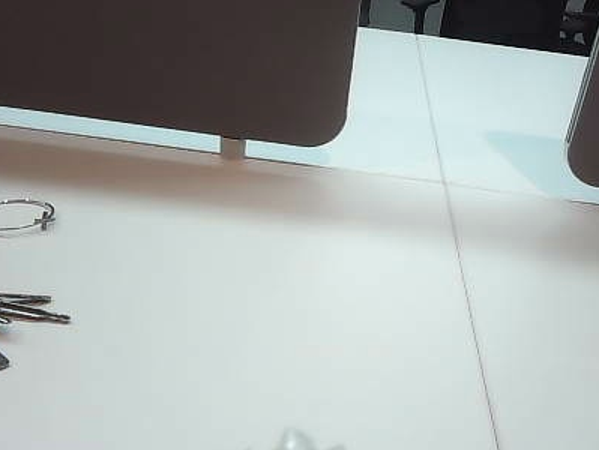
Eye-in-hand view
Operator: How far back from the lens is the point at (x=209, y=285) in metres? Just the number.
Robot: 0.445
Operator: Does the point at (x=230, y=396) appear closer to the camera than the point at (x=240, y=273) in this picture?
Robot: Yep.
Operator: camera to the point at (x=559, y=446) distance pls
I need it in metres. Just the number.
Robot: 0.337
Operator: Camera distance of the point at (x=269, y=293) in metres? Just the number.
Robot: 0.441
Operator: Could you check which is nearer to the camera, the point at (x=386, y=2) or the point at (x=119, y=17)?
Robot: point at (x=119, y=17)
